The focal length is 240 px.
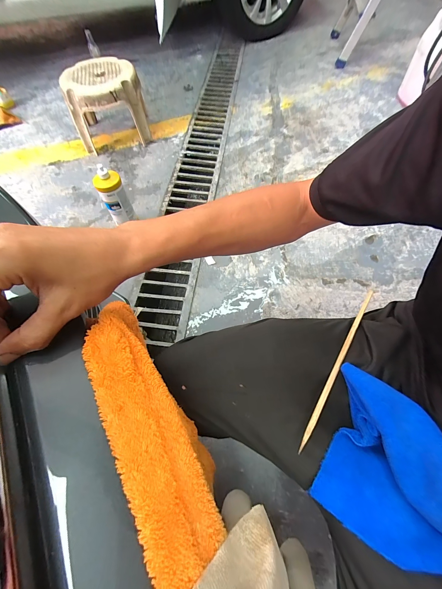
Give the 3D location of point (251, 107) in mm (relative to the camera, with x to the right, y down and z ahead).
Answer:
(156, -960, 1249)

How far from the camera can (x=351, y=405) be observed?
339mm

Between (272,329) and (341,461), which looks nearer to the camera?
(341,461)

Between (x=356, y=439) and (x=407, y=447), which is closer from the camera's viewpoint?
(x=407, y=447)

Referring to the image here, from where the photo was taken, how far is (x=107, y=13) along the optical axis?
1.552m

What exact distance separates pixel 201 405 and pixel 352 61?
189.3 centimetres

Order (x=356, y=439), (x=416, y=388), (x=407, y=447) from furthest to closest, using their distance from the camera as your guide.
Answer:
(x=416, y=388)
(x=356, y=439)
(x=407, y=447)

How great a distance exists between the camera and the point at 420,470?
0.870 ft

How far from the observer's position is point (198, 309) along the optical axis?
29.99 inches

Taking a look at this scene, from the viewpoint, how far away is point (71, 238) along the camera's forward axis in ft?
0.645

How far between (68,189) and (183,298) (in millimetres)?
716

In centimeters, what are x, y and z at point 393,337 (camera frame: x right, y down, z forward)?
(24.8, 6.2, 35.1)

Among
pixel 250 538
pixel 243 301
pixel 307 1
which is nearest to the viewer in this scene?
pixel 250 538

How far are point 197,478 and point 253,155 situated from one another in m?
1.184

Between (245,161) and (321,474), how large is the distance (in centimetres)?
112.6

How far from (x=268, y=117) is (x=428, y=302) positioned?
1.298 m

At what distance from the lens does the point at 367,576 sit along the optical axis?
259 mm

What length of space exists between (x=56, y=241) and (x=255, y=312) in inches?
23.73

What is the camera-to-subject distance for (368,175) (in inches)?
9.49

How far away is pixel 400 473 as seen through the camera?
27.6 centimetres

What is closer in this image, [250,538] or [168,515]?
[168,515]

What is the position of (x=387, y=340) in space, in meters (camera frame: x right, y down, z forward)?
(0.239, 0.066, 0.351)

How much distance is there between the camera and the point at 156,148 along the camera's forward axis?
1112 mm
